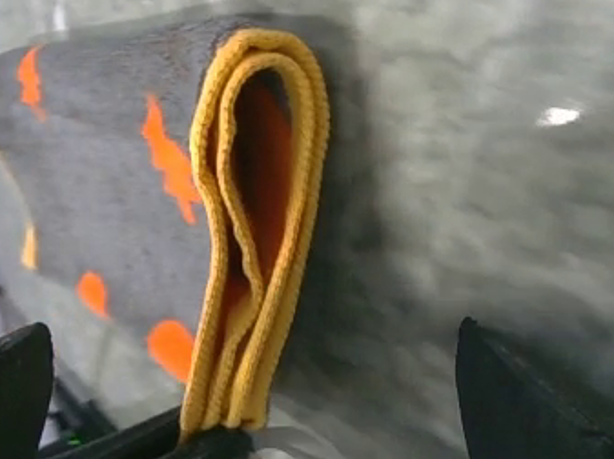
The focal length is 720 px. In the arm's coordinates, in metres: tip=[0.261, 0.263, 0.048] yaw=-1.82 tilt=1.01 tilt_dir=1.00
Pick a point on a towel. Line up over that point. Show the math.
Towel: pixel (161, 150)
Where the gripper would land: (392, 279)
Offset right in the image ~ -0.087 m
Offset up in the image ~ 0.002 m
Image right, in the arm's axes = (cos(yaw), sin(yaw)) = (cos(-1.82), sin(-1.82)) = (-0.247, -0.969)
Image up, in the arm's axes = (-sin(yaw), cos(yaw)) = (0.969, -0.247)
Move = offset right * image right + offset up * image up = -0.087 * (-0.247, -0.969) + 0.002 * (0.969, -0.247) = (0.023, 0.084) m
Goal = tip + move = (0.261, 0.263) + (0.023, 0.084) = (0.284, 0.347) m
Length of the move = sqrt(0.023**2 + 0.084**2) = 0.087 m
Lined up before moving (within 0.02 m)? 0.087 >= 0.02, so no
